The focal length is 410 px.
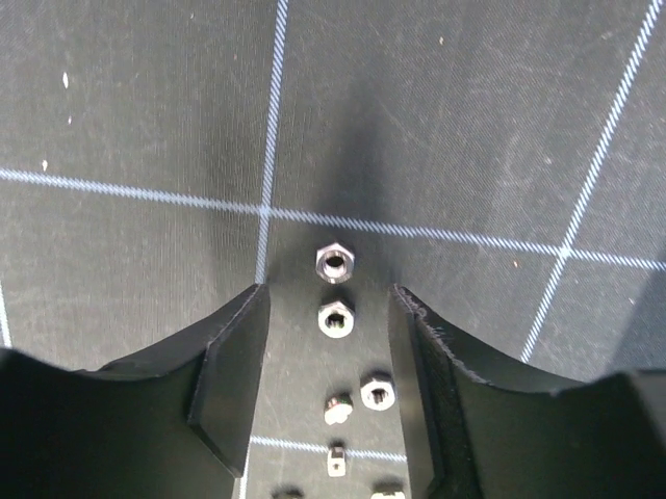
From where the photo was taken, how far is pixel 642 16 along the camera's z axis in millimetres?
119

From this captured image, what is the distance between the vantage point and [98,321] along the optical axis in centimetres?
16.3

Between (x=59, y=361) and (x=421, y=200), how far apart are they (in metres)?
0.163

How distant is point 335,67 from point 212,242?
7.4 centimetres

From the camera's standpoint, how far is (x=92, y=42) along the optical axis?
4.97 inches

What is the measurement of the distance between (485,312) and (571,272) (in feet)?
0.112

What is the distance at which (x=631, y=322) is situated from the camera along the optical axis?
15.5 centimetres

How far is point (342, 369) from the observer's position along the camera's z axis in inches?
6.60

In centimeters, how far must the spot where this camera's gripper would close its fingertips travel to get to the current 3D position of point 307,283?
1.0

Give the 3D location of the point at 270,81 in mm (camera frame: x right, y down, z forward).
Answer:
(-20, -53, 129)

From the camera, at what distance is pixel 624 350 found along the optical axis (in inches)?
6.29

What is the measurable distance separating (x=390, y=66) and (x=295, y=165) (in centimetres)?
4.4

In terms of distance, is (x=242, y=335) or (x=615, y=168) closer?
(x=242, y=335)

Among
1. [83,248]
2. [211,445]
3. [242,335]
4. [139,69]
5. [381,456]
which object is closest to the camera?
[211,445]

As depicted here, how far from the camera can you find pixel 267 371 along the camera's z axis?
16.9 cm

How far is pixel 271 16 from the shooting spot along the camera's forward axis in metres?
0.122

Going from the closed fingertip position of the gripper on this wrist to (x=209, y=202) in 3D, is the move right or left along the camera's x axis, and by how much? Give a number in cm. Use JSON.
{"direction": "left", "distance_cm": 4.1}

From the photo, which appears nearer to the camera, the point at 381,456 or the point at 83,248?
the point at 83,248

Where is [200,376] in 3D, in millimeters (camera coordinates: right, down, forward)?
(-25, 24, 75)

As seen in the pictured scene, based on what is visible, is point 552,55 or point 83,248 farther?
point 83,248

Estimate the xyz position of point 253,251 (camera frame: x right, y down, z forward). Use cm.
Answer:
(-3.0, 0.1, 15.0)

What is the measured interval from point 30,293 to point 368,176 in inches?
5.52

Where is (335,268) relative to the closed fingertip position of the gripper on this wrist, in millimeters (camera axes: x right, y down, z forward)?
(3, -11, 1)

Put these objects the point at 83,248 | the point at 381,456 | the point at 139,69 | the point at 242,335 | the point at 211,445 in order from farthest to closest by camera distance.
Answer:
the point at 381,456
the point at 83,248
the point at 139,69
the point at 242,335
the point at 211,445

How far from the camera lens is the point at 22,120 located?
13.5cm

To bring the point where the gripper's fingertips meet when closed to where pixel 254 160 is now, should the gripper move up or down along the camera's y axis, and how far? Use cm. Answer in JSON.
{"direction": "up", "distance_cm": 4.8}
